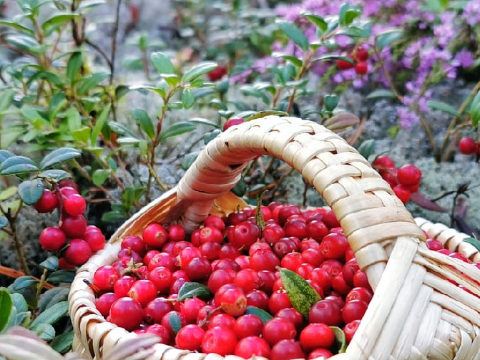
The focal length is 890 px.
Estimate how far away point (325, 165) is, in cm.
25.9
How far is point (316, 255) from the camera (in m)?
0.285
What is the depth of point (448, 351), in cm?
23.5
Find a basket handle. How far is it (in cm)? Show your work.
Location: (317, 169)
Edges: (203, 149), (423, 231)
Size in the image = √((423 - 203)² + (231 - 149)²) = 235 px
Actual size ≈ 6.9 cm
Distance from the camera = focal length × actual size / size in the image = 890 × 6.9 / 235 = 26.1 cm
